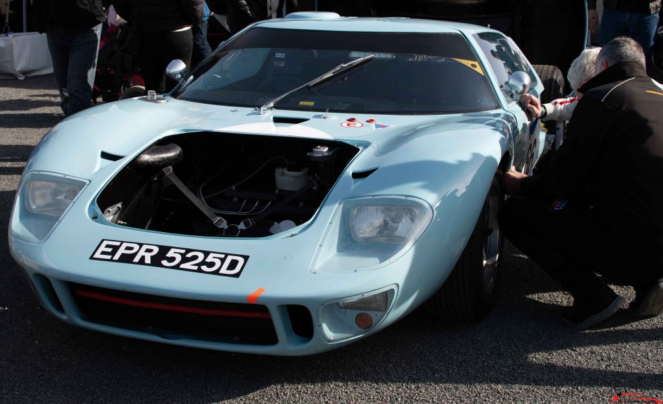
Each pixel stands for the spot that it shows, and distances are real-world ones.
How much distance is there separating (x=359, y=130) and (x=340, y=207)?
64 centimetres

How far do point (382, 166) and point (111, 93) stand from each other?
5.21m

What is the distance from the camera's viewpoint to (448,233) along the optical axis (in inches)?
91.2

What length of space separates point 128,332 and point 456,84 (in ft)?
6.37

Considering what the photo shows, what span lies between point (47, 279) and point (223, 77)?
164 centimetres

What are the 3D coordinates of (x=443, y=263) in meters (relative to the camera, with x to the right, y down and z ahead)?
(0.39, 0.21, 2.34)

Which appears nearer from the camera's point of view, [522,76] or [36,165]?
[36,165]

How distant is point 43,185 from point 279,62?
1467 mm

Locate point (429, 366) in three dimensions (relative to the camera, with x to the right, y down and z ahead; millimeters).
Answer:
(356, 597, 2457)

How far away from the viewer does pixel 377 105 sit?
324 centimetres

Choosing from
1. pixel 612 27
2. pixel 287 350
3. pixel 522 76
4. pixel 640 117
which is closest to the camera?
pixel 287 350

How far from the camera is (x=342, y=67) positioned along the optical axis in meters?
3.44

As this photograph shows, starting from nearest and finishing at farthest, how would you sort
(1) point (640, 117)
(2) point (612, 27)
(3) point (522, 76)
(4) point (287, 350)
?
(4) point (287, 350) → (1) point (640, 117) → (3) point (522, 76) → (2) point (612, 27)

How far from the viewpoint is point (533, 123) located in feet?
12.2

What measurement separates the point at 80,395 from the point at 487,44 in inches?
109

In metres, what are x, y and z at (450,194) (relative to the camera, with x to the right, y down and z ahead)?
(0.42, -0.02, 2.37)

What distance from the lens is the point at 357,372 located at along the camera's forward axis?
2412mm

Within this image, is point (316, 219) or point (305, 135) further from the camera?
point (305, 135)

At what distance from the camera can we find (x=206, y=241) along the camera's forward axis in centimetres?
230

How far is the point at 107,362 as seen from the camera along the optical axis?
244cm

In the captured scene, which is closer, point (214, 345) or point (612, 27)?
point (214, 345)

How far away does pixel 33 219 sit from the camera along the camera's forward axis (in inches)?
99.6

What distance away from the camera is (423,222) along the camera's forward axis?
2.27m
